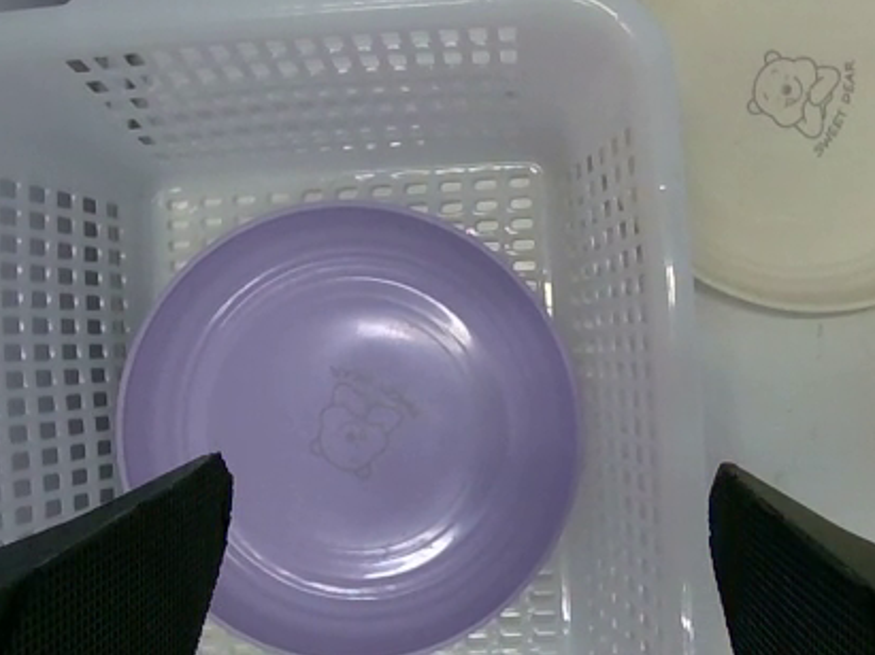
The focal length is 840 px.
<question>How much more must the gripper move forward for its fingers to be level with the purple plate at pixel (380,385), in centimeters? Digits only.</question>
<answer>15.3</answer>
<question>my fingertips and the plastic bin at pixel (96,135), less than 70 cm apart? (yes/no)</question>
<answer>Yes.</answer>
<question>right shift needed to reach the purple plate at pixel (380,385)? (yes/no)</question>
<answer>No.</answer>
